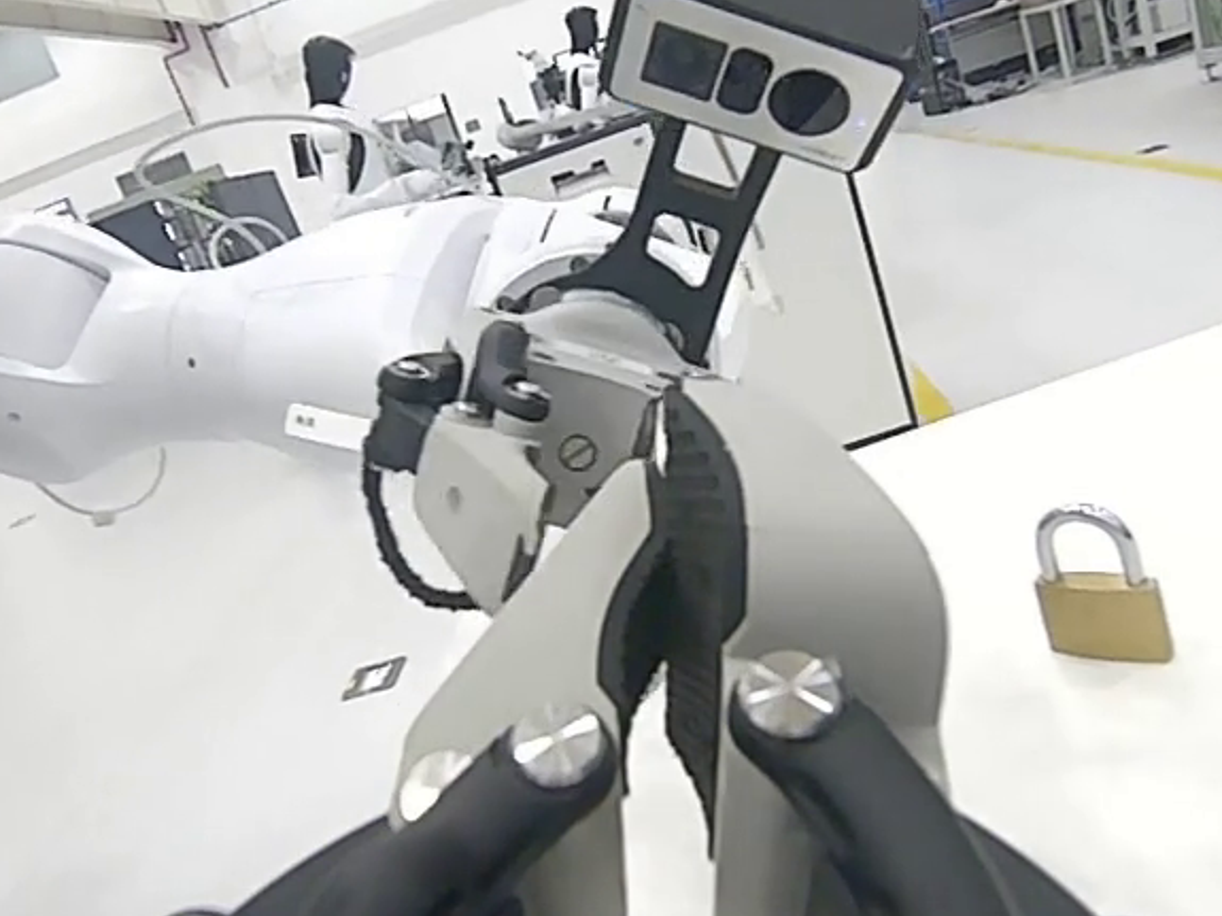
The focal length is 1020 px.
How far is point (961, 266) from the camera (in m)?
3.957
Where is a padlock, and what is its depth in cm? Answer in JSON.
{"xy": [1101, 589], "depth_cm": 37.7}
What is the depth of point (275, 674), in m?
2.733
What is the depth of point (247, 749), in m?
2.384
